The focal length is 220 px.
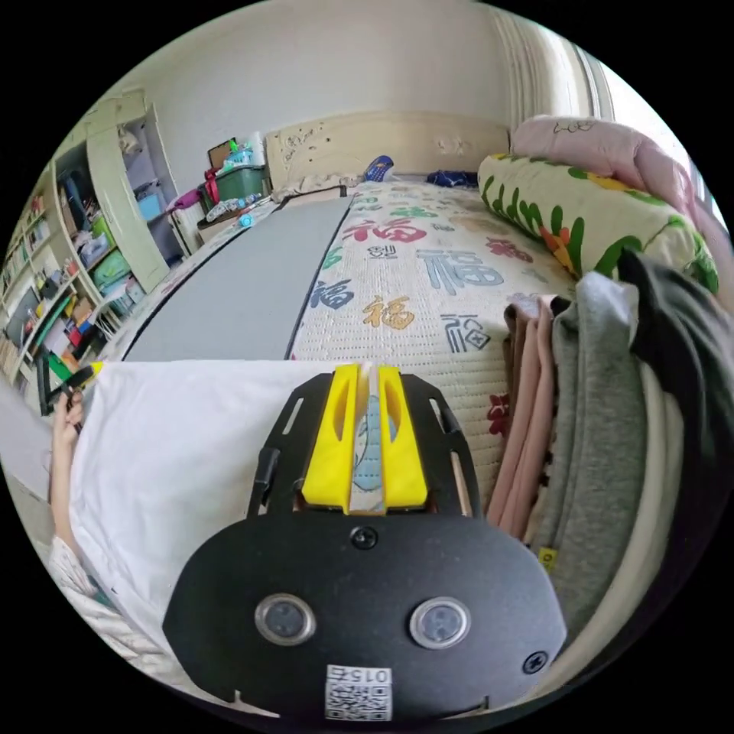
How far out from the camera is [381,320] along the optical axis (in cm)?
30.1

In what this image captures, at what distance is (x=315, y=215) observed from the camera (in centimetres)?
74.8

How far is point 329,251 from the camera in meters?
0.464

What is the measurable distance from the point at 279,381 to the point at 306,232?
590 mm

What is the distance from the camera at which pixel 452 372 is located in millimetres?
241

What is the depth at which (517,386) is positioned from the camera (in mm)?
197

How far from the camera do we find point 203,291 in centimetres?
42.4

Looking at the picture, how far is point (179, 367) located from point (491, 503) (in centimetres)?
42.2

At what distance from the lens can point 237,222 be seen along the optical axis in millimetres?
1054

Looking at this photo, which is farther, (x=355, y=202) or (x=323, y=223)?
(x=355, y=202)

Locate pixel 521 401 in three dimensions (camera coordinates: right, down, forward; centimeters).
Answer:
(14.4, 2.7, 17.3)

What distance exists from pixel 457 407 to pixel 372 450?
0.326ft

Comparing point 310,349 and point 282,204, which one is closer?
point 310,349

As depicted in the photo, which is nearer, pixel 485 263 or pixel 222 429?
pixel 222 429

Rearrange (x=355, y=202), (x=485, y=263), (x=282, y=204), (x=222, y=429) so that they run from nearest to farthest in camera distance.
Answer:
(x=222, y=429)
(x=485, y=263)
(x=355, y=202)
(x=282, y=204)

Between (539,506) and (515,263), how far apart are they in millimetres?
503

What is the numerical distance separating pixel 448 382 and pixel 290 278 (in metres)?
0.347

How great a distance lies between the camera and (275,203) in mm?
1239

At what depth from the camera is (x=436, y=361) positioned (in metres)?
0.252

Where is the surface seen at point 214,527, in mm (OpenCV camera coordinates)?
(-150, 150, 148)

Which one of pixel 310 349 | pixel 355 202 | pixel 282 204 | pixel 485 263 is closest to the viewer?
pixel 310 349

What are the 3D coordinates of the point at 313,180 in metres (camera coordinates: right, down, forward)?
(-0.431, -1.522, 1.284)

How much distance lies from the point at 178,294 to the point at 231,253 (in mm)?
250
